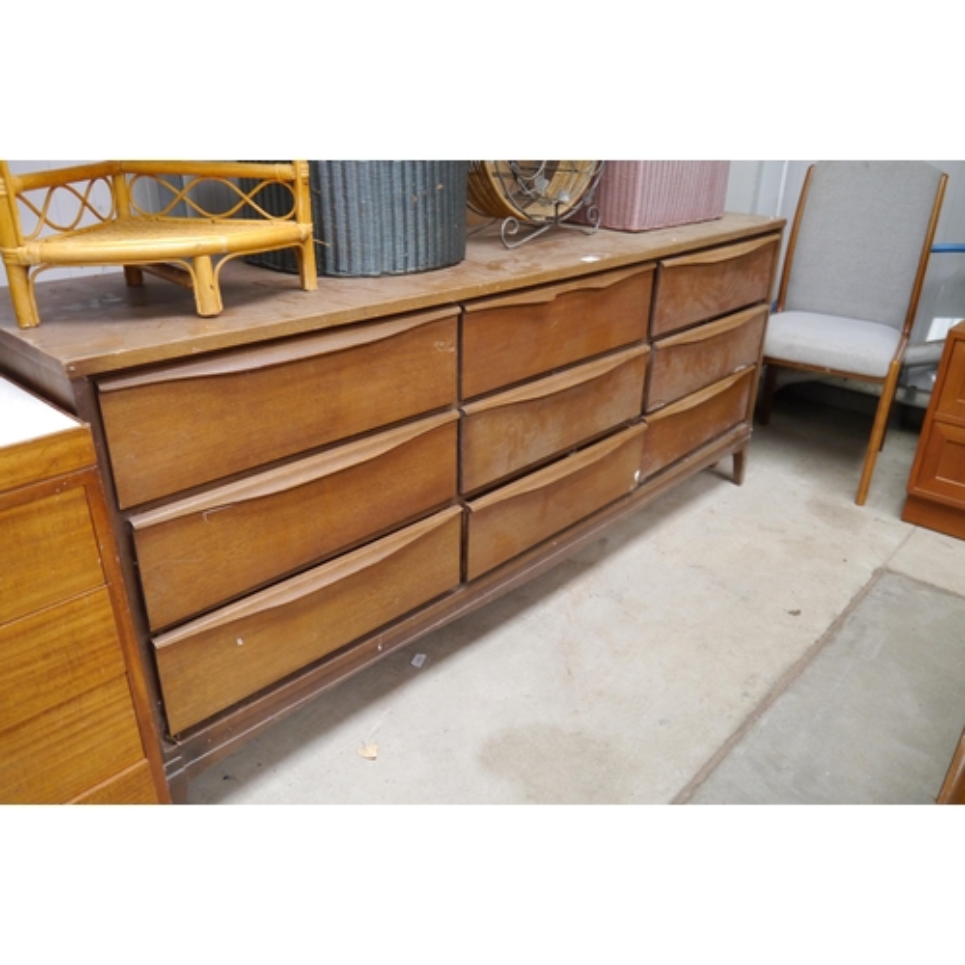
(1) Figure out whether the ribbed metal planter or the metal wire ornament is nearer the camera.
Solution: The ribbed metal planter
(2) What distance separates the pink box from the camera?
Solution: 2.46m
